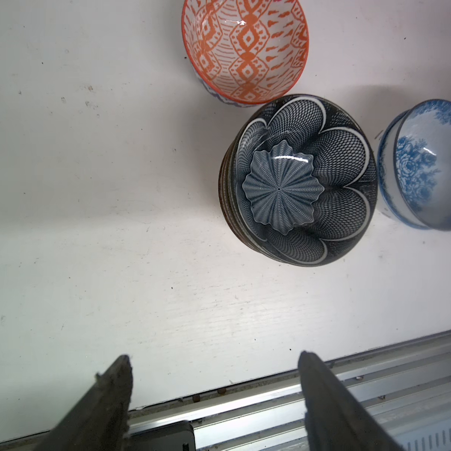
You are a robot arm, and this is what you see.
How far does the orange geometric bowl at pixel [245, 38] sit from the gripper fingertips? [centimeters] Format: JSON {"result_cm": 29.0}
